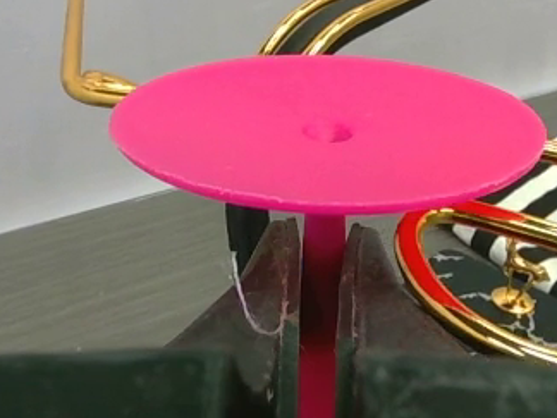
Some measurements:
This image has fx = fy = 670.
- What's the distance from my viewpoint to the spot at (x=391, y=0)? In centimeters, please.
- 20.7 cm, roughly.
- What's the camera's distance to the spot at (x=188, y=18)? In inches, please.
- I'd say 22.2 in.
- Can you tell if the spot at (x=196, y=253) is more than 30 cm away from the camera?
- Yes
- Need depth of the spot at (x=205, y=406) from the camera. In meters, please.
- Approximately 0.037 m.
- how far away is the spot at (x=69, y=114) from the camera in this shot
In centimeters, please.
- 57.3 cm.
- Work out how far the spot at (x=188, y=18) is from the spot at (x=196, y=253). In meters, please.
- roughly 0.196 m
